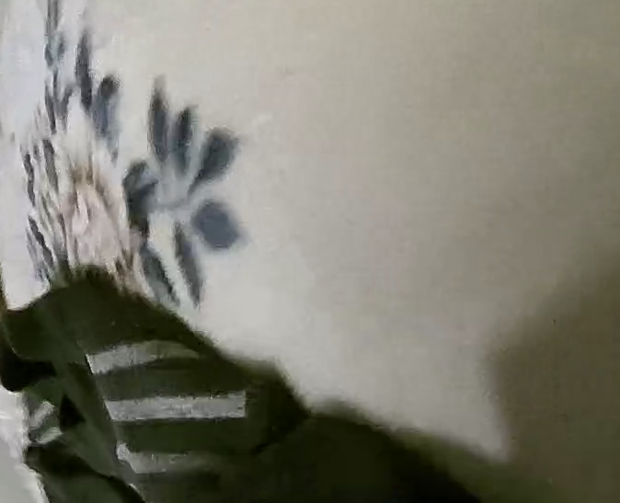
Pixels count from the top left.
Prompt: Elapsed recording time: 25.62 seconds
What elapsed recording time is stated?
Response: 25.62 seconds

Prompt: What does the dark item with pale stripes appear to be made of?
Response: Fabric

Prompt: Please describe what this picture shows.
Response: The picture shows a dark green item with pale stripes lying on a light surface decorated with a pale flower and blue-grey leaves, with a shadow to the right.

Prompt: Please tell me the depth of the spot near (589, 154) as seen from the camera. Answer in centimeters. Answer in a sentence.
Response: Relative to the camera, the spot near (589, 154) sits at a depth of 6.9 centimetres.

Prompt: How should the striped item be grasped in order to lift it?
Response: Gently pinch a raised fold.

